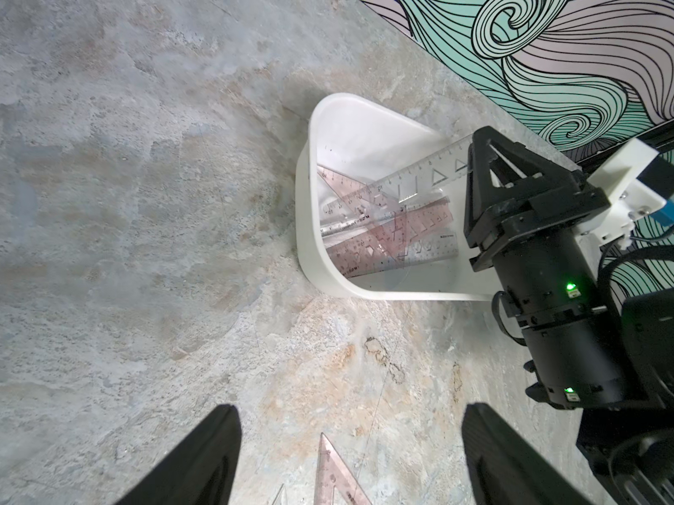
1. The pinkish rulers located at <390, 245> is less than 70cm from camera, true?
Yes.
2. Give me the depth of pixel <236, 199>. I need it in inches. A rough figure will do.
9in.
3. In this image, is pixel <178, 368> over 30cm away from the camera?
No.
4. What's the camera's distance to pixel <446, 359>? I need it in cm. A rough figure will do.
31cm.
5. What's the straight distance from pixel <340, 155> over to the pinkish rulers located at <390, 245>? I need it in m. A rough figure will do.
0.10m.
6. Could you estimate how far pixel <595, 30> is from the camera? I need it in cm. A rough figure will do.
44cm.
